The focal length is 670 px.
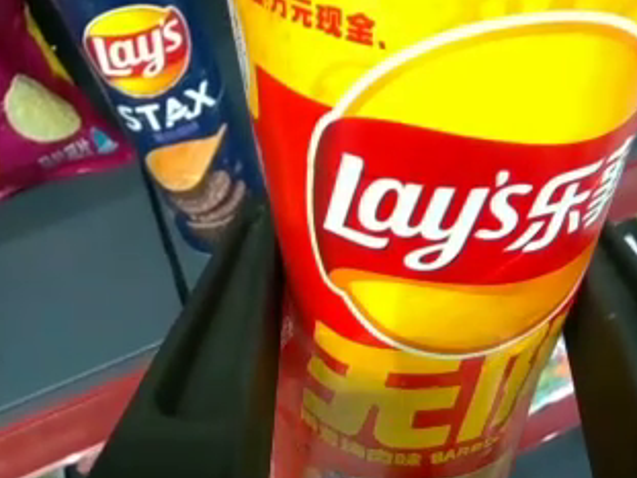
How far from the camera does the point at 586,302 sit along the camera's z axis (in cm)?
9.5

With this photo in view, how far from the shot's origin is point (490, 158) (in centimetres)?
6.7

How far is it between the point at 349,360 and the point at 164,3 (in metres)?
0.255

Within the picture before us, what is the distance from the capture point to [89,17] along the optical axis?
30.1 centimetres

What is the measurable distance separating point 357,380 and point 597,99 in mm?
52

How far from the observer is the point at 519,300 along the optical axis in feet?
0.271

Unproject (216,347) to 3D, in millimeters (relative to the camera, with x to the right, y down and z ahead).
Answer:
(-12, 14, 85)

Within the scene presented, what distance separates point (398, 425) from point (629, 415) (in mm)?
35

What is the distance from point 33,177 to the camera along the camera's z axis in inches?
19.12

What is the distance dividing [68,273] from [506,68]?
0.415m

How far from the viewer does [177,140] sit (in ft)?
1.166

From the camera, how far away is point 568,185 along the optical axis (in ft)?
0.234

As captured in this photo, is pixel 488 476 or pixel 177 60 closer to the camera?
pixel 488 476

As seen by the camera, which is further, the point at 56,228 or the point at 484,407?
the point at 56,228

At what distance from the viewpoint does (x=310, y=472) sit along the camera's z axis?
121mm

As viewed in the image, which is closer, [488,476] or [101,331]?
[488,476]

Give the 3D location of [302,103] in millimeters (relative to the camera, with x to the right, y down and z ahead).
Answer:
(-1, -14, 71)

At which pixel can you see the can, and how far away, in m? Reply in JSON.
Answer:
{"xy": [461, 210], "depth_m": 0.072}
